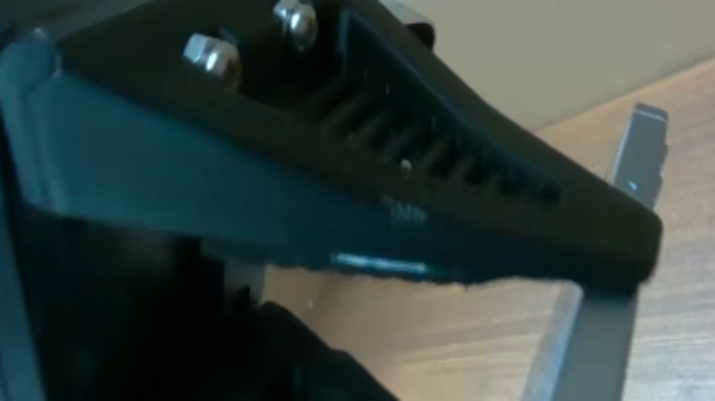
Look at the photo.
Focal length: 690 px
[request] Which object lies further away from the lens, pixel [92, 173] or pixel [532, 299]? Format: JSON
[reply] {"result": "pixel [532, 299]"}
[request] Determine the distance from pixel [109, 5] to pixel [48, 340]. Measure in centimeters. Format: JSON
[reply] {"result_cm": 4.9}
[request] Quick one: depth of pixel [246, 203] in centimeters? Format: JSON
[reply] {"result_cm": 8.0}
